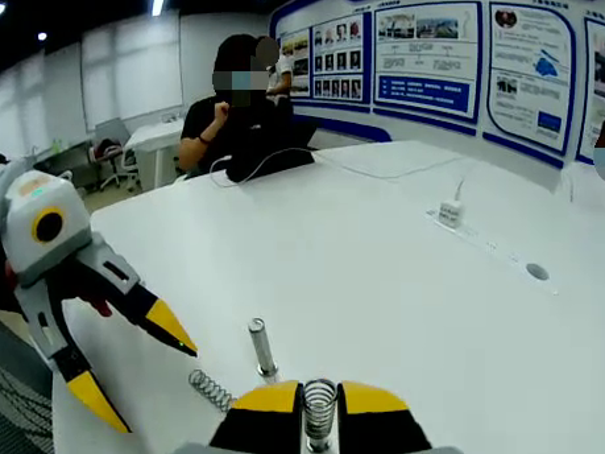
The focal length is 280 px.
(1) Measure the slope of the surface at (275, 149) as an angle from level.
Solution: 85 deg
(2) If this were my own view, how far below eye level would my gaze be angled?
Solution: 29 deg
